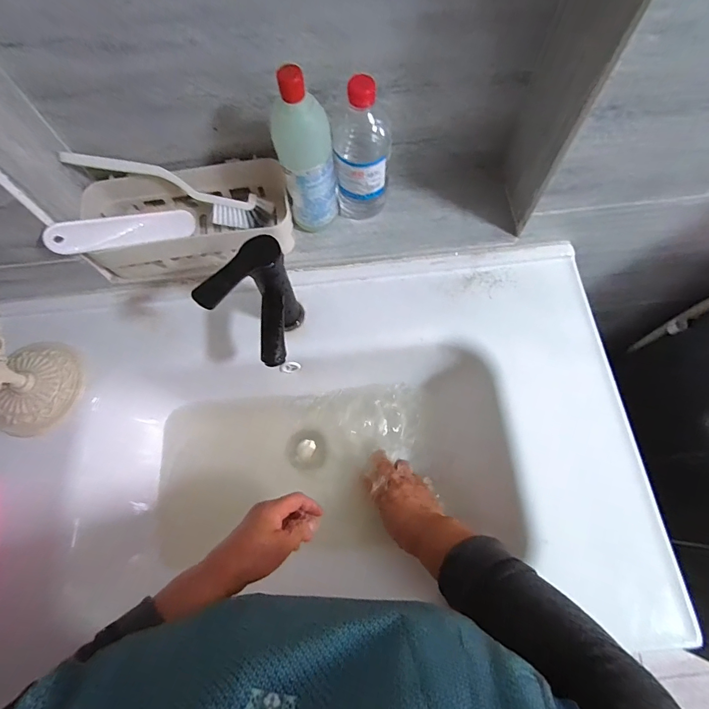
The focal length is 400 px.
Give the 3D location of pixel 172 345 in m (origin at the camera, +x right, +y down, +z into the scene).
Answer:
(-0.263, -0.013, 0.572)

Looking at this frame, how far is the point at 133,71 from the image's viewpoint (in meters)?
0.415

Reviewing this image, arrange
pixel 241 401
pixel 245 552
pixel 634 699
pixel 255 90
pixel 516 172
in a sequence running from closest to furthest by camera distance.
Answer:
pixel 634 699
pixel 245 552
pixel 255 90
pixel 516 172
pixel 241 401

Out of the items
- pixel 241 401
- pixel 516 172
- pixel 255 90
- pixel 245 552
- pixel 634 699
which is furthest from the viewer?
pixel 241 401

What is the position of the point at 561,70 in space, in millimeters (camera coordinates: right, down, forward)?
(208, -284, 397)

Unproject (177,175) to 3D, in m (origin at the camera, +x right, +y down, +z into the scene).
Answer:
(-0.233, -0.235, 0.522)

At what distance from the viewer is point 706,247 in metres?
0.591

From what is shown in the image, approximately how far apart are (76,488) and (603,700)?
1.894 feet

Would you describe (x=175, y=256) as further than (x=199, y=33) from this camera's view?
Yes

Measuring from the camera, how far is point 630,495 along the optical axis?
462 mm

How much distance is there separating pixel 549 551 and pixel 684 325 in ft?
1.627

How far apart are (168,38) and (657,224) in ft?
2.049

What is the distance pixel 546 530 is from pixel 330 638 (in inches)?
16.71

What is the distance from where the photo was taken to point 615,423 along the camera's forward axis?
1.586ft

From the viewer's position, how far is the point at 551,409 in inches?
21.38

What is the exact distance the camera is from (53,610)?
45.6 cm

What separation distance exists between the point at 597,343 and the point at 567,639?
13.80 inches

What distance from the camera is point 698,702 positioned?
3.047 feet

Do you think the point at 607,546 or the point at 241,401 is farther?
the point at 241,401

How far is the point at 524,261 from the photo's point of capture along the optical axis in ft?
1.795

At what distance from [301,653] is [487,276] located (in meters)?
0.478

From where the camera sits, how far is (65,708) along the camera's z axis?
199 mm

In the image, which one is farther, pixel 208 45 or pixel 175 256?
pixel 175 256
